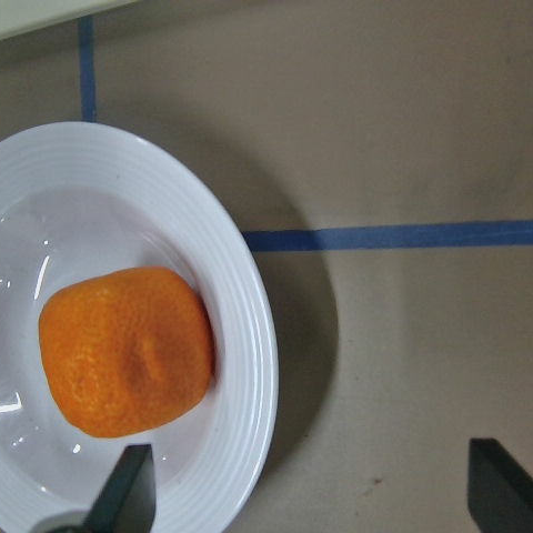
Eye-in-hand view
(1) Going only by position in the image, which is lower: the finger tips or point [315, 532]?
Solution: In the image, point [315, 532] appears lower than the finger tips.
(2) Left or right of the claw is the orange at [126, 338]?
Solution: I'd say left.
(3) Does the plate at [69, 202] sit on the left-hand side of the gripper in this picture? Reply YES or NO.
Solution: YES
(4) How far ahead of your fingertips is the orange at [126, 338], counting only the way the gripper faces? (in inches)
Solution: About 1.6 in, forward only.
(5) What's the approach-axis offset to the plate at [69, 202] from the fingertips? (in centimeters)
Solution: I'd say 10.7 cm.
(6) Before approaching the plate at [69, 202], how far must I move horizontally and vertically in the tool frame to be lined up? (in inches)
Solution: To line the gripper up with the plate at [69, 202] in its own frame, it should move 4.4 in to the left and 3.1 in up.
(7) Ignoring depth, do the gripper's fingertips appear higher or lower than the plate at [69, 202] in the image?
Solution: In the image, the gripper's fingertips appear lower than the plate at [69, 202].
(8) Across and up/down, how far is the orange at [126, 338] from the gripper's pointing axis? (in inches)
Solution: It's 2.6 in to the left and 1.0 in up in the gripper's frame.
